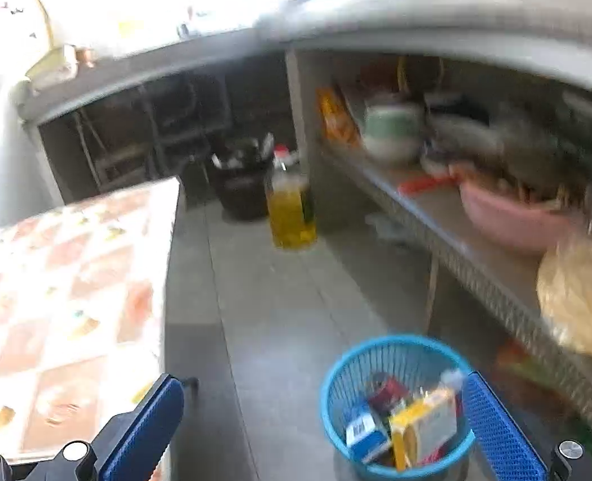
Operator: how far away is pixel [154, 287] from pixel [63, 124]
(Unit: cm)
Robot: Straight-line distance, pixel [63, 124] to pixel [154, 287]: 146.5cm.
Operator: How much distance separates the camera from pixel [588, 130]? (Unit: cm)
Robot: Pixel [588, 130] sits 49.8cm from the camera.
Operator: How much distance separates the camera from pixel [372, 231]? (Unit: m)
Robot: The range from the camera to pixel [372, 231] is 1.265m.
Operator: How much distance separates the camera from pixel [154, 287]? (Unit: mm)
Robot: Pixel [154, 287] has a depth from the camera of 383mm.
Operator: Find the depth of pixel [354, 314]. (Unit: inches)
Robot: In this image, the depth of pixel [354, 314] is roughly 36.5in.
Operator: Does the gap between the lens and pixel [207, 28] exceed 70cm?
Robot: Yep.
